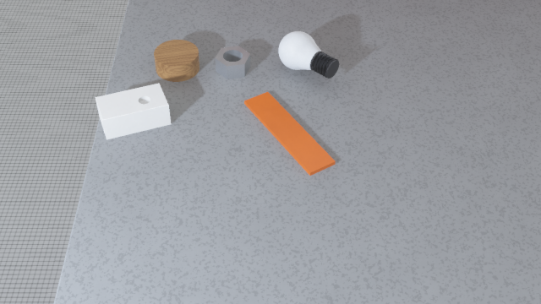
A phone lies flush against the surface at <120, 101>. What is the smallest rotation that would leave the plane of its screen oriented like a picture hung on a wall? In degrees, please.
90 deg
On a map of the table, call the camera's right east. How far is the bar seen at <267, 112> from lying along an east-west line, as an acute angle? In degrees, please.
58 deg
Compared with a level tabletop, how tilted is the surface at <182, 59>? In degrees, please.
0 deg
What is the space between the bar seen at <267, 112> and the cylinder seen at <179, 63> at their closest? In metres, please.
0.081 m
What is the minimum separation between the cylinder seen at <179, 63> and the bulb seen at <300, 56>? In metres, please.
0.099 m
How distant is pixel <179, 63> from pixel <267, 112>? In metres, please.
0.126 m
